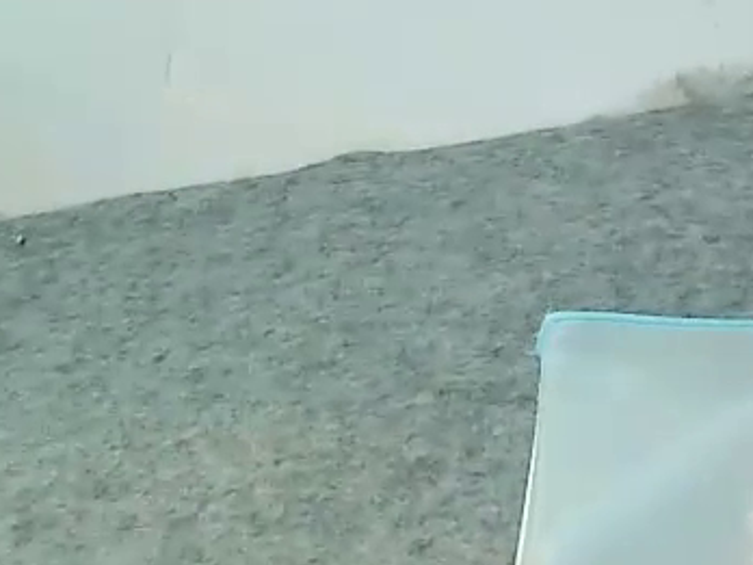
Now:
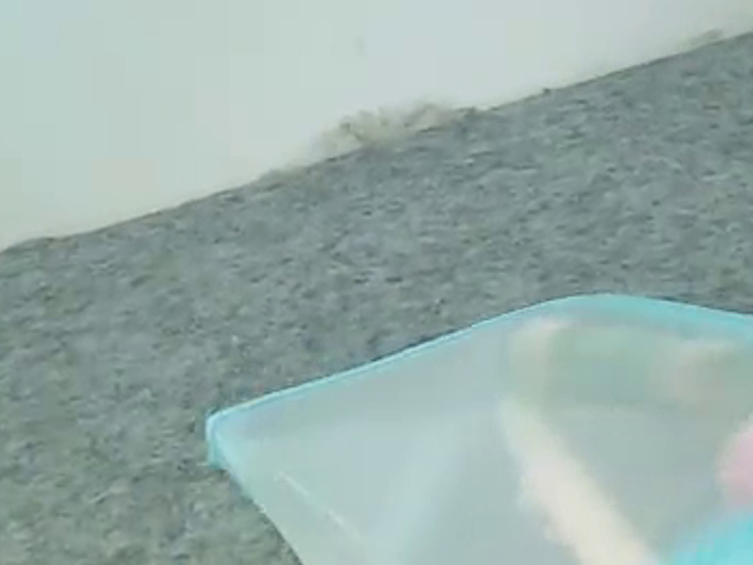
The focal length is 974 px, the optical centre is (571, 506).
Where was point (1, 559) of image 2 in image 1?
[312, 444]
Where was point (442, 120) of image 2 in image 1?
out of view
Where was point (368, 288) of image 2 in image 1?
[684, 245]
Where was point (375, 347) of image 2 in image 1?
[686, 304]
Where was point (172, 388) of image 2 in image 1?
[481, 312]
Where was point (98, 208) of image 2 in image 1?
[429, 129]
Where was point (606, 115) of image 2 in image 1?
out of view
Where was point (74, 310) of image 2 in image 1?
[397, 223]
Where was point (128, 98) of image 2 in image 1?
[480, 25]
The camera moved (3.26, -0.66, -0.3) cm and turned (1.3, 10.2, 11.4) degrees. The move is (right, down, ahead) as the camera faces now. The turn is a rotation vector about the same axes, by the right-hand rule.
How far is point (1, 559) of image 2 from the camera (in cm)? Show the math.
In image 1: (312, 444)
Lens distortion: small
Without the rotation = (312, 444) rotated by (-1.3, -10.2, -11.4) degrees = (111, 537)
Shift in x = 111 - 1 = 110 px
Pixels from centre = 111 - 571 = -460 px
Depth = (focal length · move right - pixels from centre · move ahead) / shift = (974 · 3.26 - (-460) · (-0.3)) / 110 = (3175.24 - 138) / 110 = 3037.24 / 110 = 27.6 cm
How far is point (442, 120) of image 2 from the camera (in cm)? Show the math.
In image 1: out of view, so can't triangulate
Estimated depth ≈ 43.8 cm
